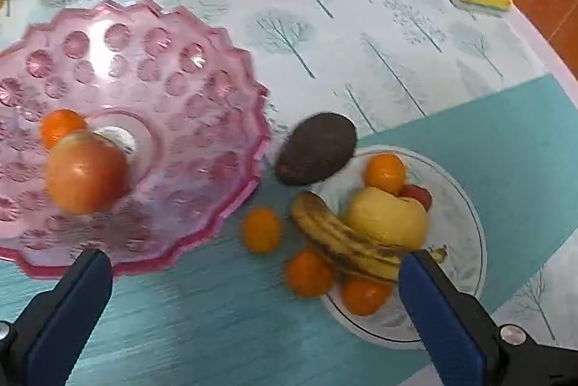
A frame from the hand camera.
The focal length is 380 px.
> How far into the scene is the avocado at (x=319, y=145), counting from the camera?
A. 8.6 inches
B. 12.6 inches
B
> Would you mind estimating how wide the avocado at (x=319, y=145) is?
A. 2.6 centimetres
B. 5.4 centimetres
B
